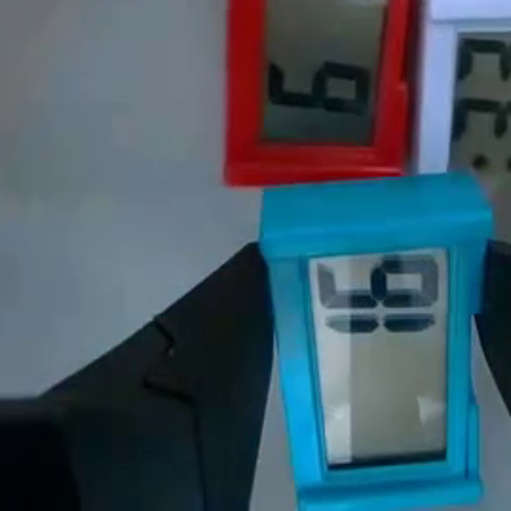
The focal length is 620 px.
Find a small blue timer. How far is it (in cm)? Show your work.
Location: (373, 244)
Edge pixels: (280, 350), (470, 338)
Size in pixels = √((470 - 280)² + (350 - 338)²) = 190 px
Real size ≈ 3.0 cm
Distance = focal length · real size / size in pixels = 620 · 3.0 / 190 = 9.8 cm
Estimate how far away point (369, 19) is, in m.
0.110
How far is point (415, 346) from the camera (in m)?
0.099
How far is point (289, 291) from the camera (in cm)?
9.5
